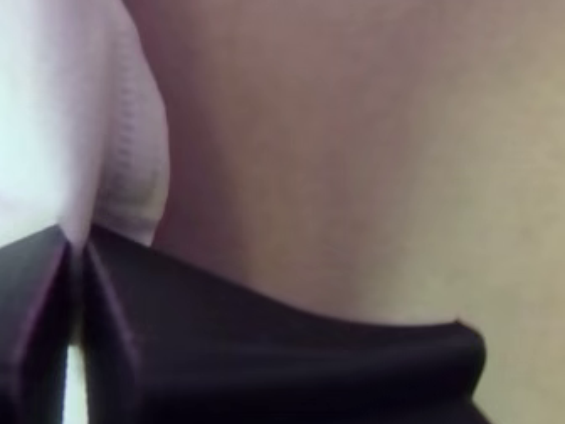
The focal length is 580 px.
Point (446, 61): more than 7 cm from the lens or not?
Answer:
yes
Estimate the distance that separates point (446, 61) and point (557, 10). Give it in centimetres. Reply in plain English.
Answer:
Measured point to point, point (446, 61) and point (557, 10) are 3.2 cm apart.
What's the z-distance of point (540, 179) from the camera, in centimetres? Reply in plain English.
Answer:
The range from the camera to point (540, 179) is 13.8 cm.
